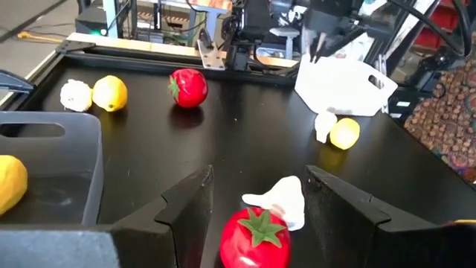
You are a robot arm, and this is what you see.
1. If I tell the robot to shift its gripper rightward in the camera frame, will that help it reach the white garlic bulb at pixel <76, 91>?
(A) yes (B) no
B
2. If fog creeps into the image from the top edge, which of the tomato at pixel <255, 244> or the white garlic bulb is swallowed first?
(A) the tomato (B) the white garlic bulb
B
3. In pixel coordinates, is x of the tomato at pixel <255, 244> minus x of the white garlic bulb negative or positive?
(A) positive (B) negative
A
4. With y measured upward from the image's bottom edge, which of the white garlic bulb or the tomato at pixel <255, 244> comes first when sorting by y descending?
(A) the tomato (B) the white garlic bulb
B
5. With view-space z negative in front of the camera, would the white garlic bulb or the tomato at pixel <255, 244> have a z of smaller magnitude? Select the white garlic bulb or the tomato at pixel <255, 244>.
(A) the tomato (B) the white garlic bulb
A
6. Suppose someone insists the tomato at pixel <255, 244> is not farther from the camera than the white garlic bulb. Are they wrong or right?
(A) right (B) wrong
A
